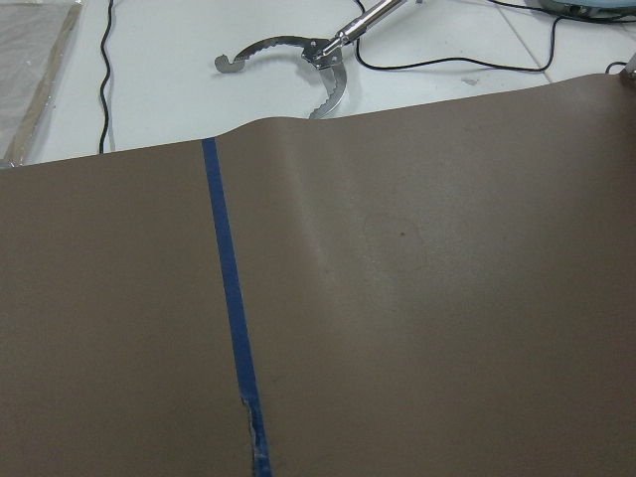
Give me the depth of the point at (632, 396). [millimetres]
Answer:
Approx. 270 millimetres.
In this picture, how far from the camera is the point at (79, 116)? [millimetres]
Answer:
Approx. 510 millimetres.
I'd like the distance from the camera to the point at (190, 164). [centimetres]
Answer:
Approx. 34.7 centimetres.
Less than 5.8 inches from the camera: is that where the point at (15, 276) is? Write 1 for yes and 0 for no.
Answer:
0
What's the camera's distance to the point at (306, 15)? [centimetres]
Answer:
Approx. 61.2 centimetres.
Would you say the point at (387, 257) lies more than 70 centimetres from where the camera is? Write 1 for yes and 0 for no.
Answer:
0
